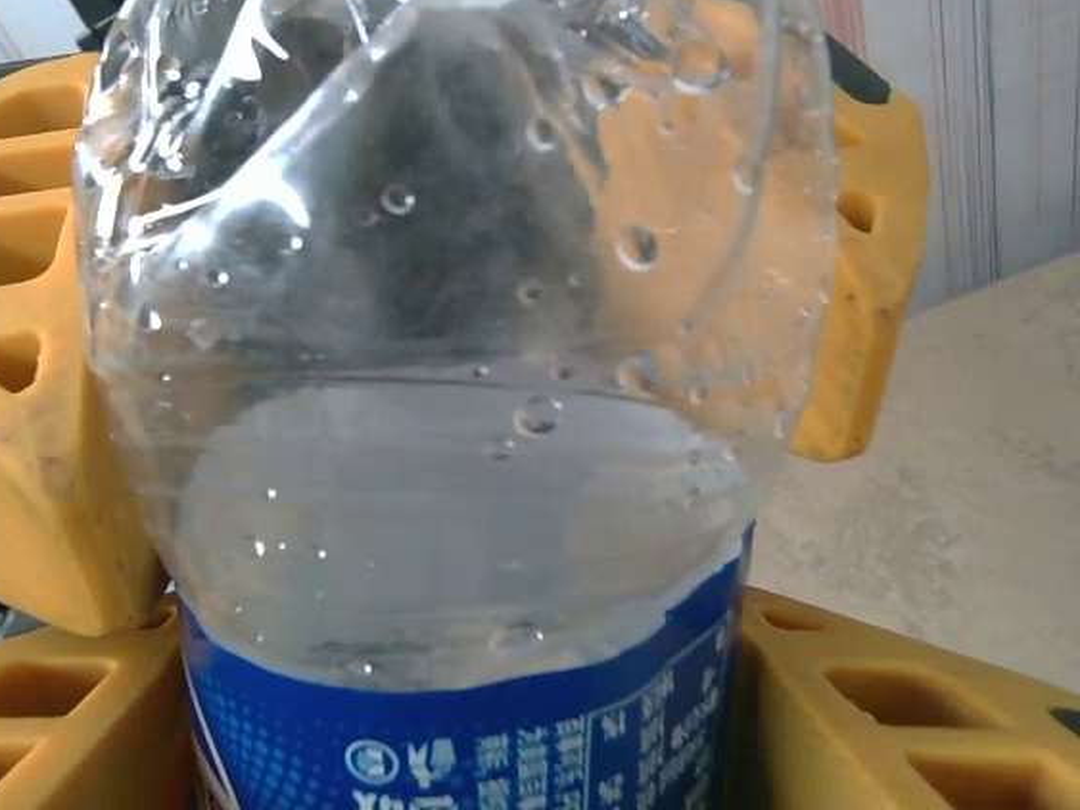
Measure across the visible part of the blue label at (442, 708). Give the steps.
True size ≈ 4.8 cm
Edges: (196, 743), (732, 668)
Size in the image = √((732 - 196)² + (743 - 668)²) = 541 px
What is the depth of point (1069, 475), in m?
0.496
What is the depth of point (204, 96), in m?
0.062
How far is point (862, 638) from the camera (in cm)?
7.5
